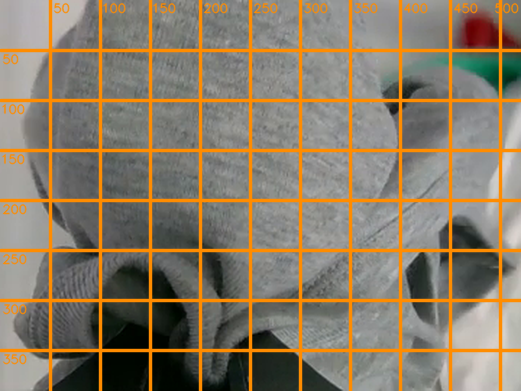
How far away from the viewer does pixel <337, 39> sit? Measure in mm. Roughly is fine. around 120 mm
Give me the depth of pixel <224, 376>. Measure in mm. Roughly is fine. around 91 mm
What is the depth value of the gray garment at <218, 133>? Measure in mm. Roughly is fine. around 104 mm
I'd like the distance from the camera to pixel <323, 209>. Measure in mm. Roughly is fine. around 113 mm
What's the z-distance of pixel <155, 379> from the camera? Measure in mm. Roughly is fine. around 82 mm
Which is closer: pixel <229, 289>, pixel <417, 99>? pixel <229, 289>
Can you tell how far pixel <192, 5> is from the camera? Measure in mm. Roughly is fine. around 105 mm
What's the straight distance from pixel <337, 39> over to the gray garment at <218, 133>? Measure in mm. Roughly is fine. around 35 mm
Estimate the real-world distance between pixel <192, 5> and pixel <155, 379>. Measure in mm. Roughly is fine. around 67 mm
